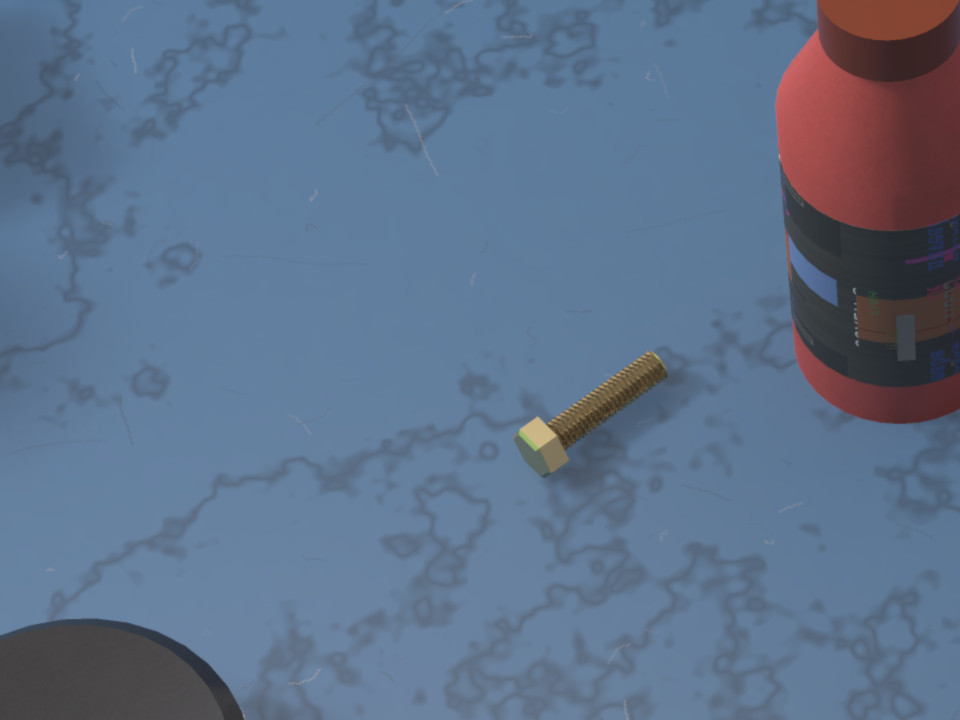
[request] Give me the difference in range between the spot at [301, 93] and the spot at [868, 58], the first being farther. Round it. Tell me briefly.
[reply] The spot at [301, 93] is 17cm farther back.
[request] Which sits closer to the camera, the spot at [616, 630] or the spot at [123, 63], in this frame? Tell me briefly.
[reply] Pretty sure it's the spot at [616, 630].
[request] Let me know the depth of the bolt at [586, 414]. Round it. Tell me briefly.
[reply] 74cm.
